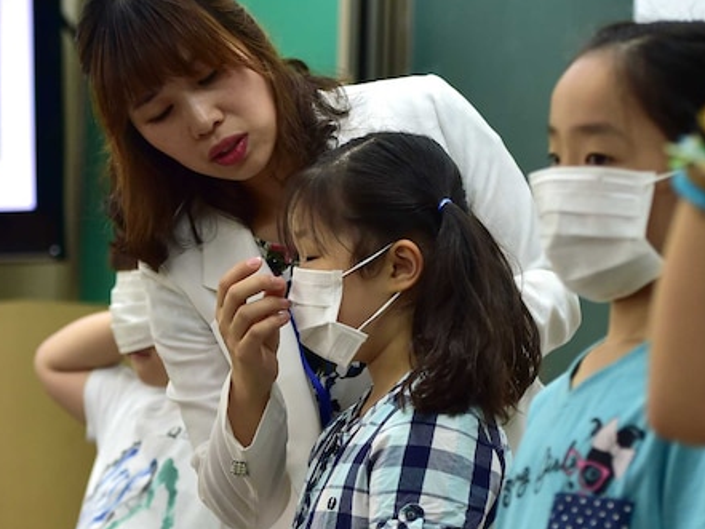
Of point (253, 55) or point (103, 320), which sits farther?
point (103, 320)

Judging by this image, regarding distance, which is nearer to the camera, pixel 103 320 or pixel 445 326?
pixel 445 326

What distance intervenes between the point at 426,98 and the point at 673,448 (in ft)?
2.46

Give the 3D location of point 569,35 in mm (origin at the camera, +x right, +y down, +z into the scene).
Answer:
(368, -387, 2645)

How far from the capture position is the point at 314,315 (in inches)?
58.3

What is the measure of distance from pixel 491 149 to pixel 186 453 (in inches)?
28.0

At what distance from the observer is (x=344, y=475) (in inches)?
55.4

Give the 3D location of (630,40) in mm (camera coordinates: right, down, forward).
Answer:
(214, -173, 1205)

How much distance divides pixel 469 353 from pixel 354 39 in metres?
1.76

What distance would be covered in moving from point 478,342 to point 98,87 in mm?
620

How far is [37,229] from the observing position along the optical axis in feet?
11.1

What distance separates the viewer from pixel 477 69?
9.30 ft

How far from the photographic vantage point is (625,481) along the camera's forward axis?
1071mm

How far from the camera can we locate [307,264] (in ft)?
4.96

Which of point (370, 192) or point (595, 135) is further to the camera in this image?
point (370, 192)

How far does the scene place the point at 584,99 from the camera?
1171 mm

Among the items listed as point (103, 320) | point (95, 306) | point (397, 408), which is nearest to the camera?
point (397, 408)

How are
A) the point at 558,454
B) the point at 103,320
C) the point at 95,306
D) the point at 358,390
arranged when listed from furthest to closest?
the point at 95,306, the point at 103,320, the point at 358,390, the point at 558,454

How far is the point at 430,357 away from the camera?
1424 mm

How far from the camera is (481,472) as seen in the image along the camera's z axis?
137 cm

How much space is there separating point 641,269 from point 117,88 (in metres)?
0.82

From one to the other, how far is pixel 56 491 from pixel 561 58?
133cm

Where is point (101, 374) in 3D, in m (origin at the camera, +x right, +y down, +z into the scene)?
(-0.43, 0.19, 2.63)
